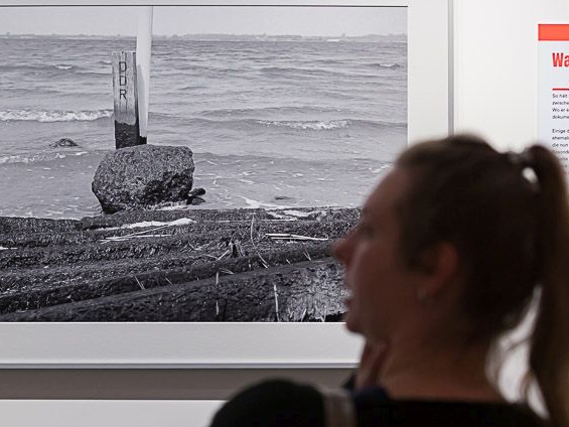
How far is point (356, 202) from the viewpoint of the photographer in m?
2.53

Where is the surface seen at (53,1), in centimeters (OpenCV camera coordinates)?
(-61, -56, 251)

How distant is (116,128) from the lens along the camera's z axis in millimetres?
2505

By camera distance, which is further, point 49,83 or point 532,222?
point 49,83

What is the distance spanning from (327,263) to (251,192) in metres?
0.27

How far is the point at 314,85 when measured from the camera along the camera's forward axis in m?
2.54

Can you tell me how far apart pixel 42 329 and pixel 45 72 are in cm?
69

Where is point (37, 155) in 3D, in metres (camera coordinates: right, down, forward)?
(-0.65, -0.15, 2.49)

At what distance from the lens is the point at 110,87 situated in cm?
251

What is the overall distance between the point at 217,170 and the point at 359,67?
0.46 m

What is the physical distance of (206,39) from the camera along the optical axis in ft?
8.31

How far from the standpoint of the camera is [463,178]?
977 mm

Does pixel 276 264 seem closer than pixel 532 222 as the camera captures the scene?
No

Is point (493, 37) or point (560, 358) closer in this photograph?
point (560, 358)

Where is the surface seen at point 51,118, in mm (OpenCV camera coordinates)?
(-618, -253, 2499)

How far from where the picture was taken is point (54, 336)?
2487 millimetres

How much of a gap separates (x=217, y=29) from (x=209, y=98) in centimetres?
18

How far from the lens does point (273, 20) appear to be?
8.33 feet

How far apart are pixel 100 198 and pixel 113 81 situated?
1.04 feet

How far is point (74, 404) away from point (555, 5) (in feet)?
5.50

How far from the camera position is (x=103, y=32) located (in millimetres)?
2515
